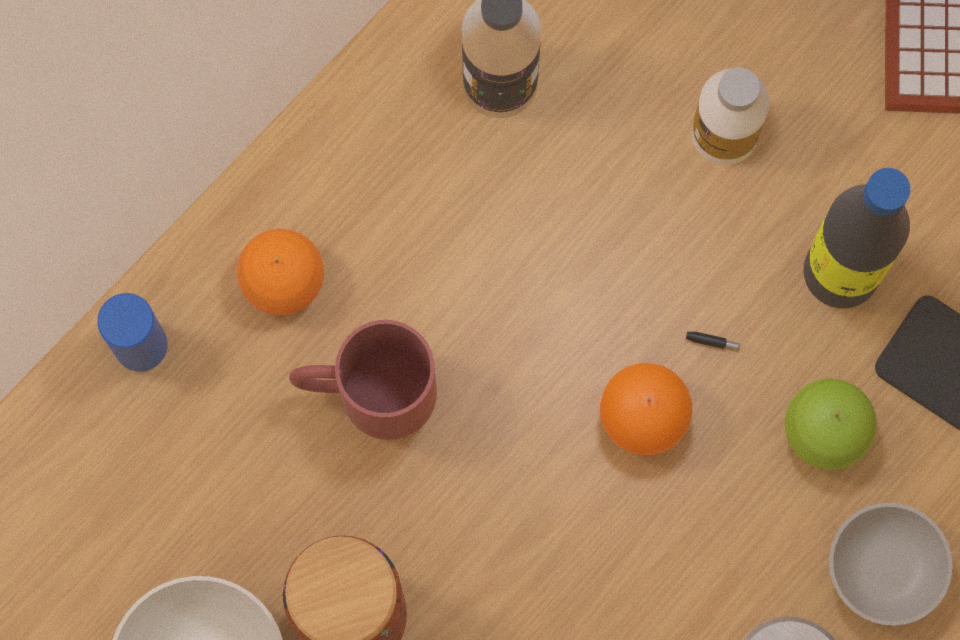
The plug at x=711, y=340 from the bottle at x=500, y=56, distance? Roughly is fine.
0.3m
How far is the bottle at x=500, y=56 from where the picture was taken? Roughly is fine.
1.9m
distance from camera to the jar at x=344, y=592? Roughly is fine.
1.7m
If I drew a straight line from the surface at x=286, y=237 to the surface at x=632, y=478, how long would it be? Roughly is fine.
0.3m
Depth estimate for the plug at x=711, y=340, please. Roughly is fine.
1.9m
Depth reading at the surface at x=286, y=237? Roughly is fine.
1.9m
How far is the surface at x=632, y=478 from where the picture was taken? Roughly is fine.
1.9m
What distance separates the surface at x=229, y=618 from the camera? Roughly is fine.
1.9m
